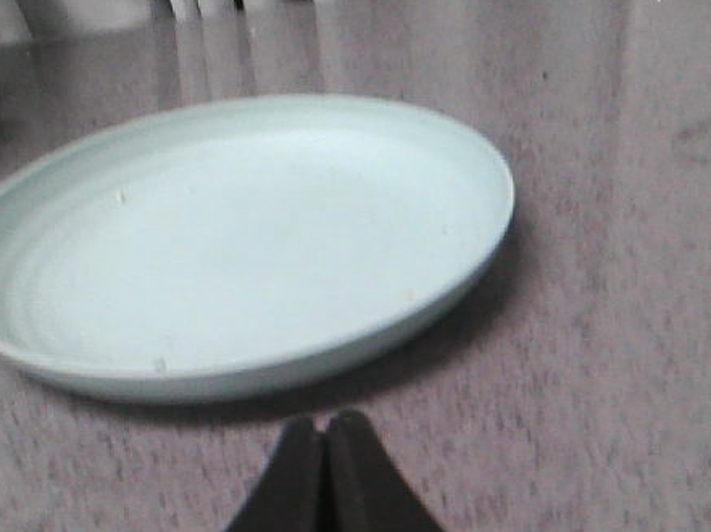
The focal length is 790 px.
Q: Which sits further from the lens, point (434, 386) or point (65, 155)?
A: Point (65, 155)
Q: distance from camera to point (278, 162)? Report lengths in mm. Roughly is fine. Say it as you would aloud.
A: Three hundred sixty-four millimetres
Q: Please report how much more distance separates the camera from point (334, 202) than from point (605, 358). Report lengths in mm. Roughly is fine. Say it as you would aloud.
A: Eighty-eight millimetres
